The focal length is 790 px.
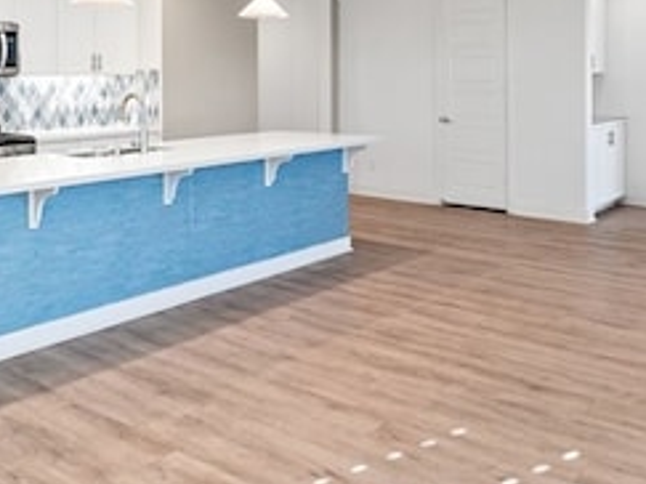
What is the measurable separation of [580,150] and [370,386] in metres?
4.42

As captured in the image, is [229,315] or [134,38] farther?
[134,38]

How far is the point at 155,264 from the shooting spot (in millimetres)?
4752

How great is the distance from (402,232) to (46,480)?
4544 millimetres

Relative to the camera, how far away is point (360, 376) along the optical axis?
382 centimetres

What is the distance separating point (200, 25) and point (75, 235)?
344 centimetres

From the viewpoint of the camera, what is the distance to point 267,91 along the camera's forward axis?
9.56 m

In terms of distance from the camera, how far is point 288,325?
454cm

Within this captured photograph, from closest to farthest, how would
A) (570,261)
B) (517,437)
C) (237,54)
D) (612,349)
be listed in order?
1. (517,437)
2. (612,349)
3. (570,261)
4. (237,54)

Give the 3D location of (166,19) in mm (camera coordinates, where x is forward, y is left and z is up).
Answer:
(6790, 1399, 1991)

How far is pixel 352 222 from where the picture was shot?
24.8 ft

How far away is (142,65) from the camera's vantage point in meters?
6.90

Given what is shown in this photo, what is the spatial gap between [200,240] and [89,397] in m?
1.58

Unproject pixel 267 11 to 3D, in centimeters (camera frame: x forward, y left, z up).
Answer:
(487, 36, 148)

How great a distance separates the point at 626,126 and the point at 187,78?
469cm

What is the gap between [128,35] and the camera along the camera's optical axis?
6.74 meters

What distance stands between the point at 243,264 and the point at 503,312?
173 centimetres

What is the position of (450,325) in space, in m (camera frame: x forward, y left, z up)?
(4.52, -0.72, -0.44)

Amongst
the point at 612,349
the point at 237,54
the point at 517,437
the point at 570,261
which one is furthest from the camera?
the point at 237,54

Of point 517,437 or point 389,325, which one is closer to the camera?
point 517,437

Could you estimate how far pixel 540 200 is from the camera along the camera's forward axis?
764 centimetres

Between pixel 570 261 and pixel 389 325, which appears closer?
pixel 389 325

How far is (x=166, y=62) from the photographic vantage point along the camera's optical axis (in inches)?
269
